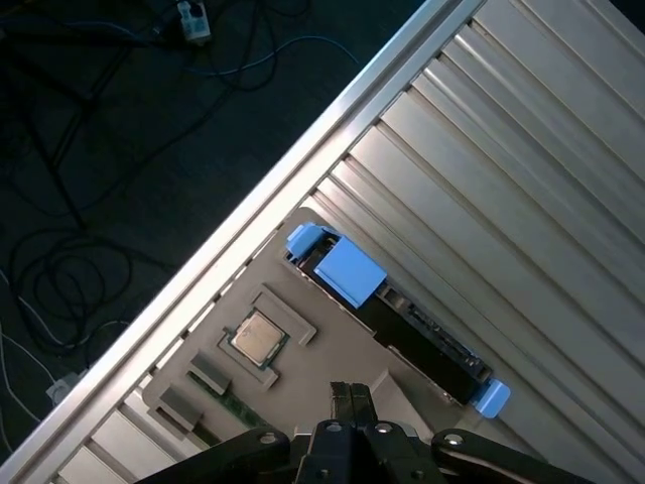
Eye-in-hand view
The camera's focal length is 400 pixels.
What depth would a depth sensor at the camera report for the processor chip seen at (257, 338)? 31cm
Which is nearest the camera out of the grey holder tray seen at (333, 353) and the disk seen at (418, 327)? the disk
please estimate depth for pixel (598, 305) 34cm
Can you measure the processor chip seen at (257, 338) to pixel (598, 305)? 29cm
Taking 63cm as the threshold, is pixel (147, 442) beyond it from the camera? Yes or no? no
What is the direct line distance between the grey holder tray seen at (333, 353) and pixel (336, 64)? 104cm
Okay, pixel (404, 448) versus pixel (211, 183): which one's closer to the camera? pixel (404, 448)
